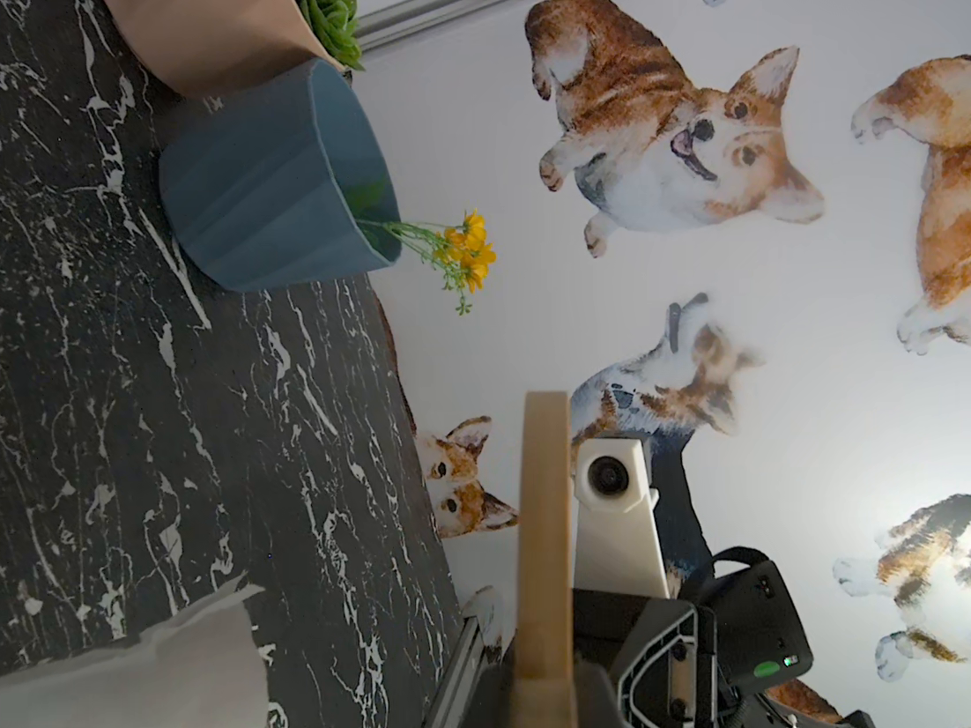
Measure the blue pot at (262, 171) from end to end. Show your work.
Real size ~ 16.0 cm
Opposite edges: (178, 240), (378, 150)
Size in the image = sqrt((378 - 178)**2 + (240 - 150)**2) = 219 px
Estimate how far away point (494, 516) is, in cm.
79.4
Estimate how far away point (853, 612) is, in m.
0.760
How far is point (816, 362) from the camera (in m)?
0.751
